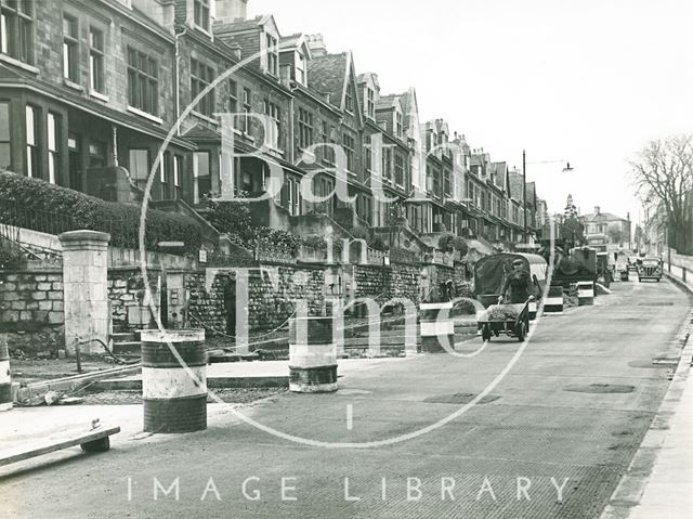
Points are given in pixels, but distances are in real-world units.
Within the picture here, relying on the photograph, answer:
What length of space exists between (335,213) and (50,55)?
21.2m

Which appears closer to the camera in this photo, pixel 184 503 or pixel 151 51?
pixel 184 503

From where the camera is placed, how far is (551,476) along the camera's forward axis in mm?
5973

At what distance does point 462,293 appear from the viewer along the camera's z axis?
42469 millimetres

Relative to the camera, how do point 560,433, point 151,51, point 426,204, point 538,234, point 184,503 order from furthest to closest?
point 538,234 > point 426,204 > point 151,51 > point 560,433 > point 184,503

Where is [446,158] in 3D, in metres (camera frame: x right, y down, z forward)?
(8.86, -8.91, 72.00)

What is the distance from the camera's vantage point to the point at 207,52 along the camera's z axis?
32812mm

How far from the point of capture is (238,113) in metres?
34.7

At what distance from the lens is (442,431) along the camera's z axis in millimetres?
7773

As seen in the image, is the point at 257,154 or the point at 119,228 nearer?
the point at 119,228

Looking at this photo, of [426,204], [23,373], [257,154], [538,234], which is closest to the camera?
[23,373]

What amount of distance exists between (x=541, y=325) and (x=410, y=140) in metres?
39.4

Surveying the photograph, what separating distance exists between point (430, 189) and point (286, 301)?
41949 mm

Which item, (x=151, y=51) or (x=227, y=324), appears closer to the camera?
(x=227, y=324)

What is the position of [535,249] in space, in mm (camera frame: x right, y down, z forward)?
(12723, -656, 54781)

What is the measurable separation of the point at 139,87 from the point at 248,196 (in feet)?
23.3

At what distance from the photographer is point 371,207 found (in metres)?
52.7

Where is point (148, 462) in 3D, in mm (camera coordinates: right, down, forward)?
(-1585, 1624, 6523)

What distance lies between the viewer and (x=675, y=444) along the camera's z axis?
23.0 feet

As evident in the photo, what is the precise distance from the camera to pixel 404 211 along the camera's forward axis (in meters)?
57.2

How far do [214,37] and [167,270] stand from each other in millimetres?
18858

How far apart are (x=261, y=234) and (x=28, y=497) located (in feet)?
76.1

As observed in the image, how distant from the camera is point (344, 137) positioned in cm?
4894
